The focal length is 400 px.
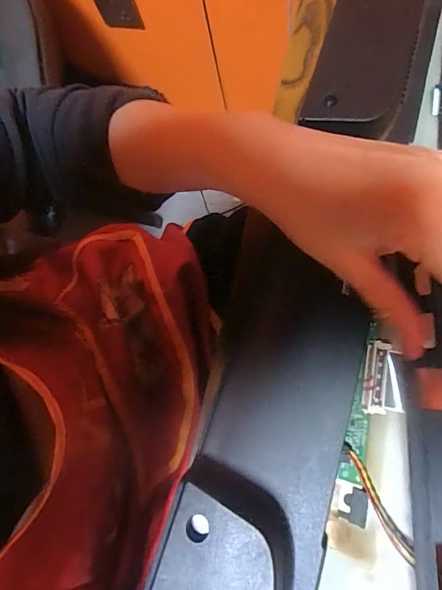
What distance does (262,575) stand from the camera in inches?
7.61

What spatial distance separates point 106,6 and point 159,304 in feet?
2.304

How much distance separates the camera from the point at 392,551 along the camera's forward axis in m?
0.212

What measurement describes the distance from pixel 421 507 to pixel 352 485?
4.4 centimetres

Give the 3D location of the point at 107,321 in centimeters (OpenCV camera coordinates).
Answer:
(-10.9, 1.8, 40.1)

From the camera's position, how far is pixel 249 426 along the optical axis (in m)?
0.233

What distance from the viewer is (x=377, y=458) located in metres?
0.221

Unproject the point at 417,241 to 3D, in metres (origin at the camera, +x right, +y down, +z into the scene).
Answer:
(0.073, -0.022, 0.143)

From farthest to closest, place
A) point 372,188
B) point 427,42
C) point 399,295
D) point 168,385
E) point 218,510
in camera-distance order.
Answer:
point 168,385, point 427,42, point 218,510, point 399,295, point 372,188

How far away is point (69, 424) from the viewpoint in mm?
310

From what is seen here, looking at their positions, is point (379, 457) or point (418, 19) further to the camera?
point (418, 19)

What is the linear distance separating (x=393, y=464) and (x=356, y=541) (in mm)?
40

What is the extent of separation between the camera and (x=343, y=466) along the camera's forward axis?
0.740 feet

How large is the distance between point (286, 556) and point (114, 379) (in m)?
0.216

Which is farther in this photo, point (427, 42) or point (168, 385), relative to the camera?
point (168, 385)

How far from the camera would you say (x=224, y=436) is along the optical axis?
0.761 ft

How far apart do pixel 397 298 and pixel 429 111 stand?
165mm

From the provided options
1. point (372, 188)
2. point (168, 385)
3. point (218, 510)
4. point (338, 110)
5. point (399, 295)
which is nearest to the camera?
point (372, 188)

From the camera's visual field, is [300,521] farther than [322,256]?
Yes

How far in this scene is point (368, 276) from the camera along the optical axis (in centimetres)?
17.3

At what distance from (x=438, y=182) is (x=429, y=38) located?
18.9cm

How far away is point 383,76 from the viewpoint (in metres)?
0.241

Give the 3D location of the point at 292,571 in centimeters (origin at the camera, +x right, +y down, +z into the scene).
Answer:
(3.5, 12.7, 21.7)
